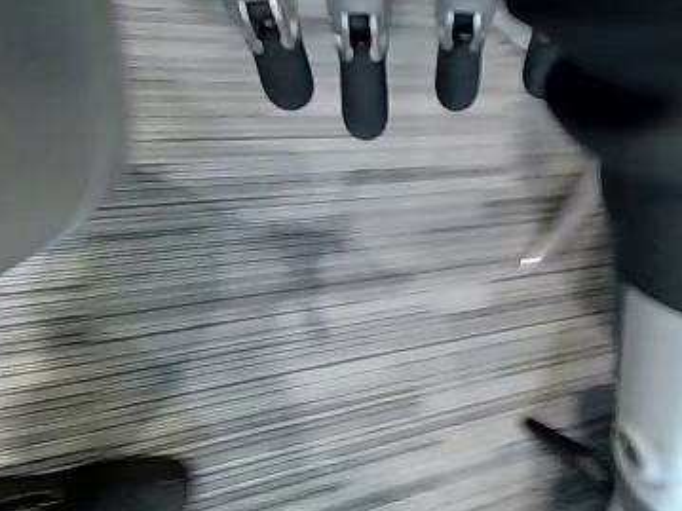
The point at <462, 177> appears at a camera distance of 674 mm.
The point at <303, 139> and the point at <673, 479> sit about 547 mm from each other.
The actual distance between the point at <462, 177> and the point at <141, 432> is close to 429 mm.
